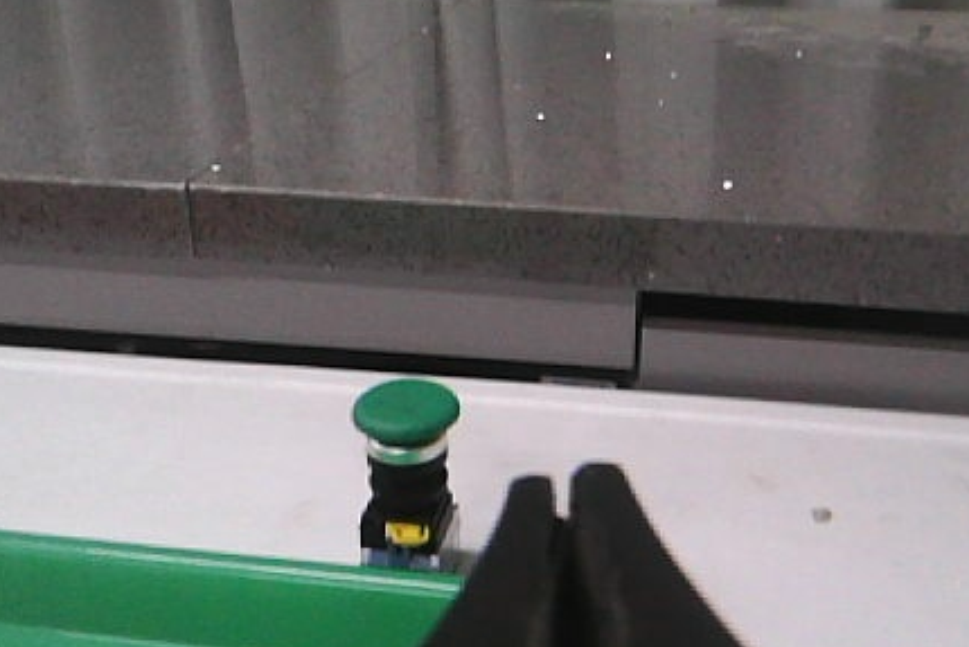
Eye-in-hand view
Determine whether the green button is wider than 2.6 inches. No
